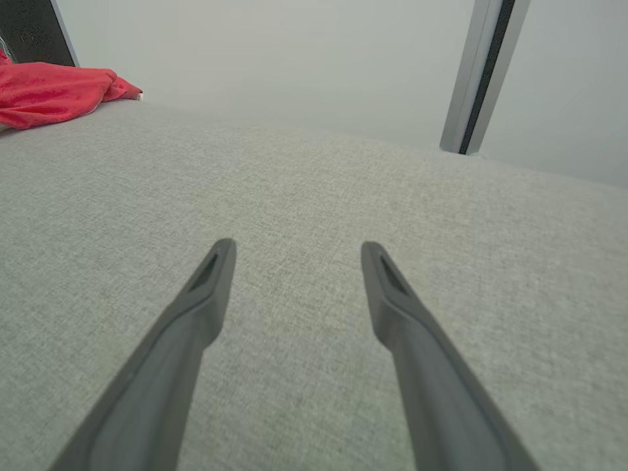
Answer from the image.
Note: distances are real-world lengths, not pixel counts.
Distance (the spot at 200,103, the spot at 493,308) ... 77.3 cm
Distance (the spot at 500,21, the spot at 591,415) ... 51.9 cm
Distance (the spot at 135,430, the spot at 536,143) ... 61.0 cm
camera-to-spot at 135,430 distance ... 5.3 cm
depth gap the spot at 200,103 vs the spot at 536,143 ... 24.1 cm
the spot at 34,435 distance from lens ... 10.2 cm
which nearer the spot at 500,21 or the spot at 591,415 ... The spot at 591,415
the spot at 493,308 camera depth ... 14.1 cm
